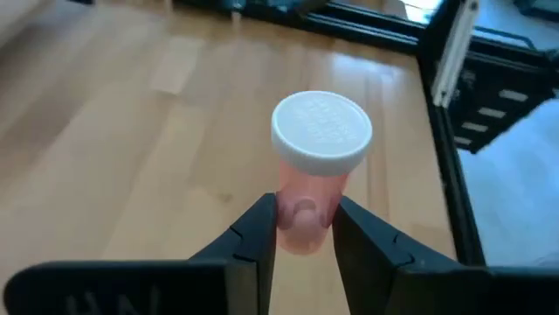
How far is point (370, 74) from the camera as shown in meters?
0.45

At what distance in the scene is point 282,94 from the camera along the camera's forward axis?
391mm

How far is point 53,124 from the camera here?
30.6 cm

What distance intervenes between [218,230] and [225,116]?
5.75 inches

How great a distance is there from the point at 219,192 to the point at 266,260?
9.11 inches

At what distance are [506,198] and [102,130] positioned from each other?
1712mm

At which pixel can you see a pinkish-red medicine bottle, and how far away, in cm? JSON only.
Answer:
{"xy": [313, 175], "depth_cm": 8.1}

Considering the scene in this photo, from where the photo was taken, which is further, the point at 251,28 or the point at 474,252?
the point at 251,28

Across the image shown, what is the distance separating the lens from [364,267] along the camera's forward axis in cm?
7.4

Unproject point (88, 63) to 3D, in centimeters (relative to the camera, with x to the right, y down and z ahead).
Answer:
(-25.1, -12.6, 36.4)

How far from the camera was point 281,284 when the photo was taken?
0.25 metres

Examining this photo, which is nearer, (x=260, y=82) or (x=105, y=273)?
(x=105, y=273)

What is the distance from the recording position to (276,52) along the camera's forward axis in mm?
441

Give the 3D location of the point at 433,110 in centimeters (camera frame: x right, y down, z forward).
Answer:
(22.3, -7.2, 41.3)

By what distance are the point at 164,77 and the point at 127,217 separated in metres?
0.20

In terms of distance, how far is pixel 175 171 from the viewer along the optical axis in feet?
0.98

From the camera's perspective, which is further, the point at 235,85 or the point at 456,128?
the point at 456,128

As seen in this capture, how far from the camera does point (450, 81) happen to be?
0.42m
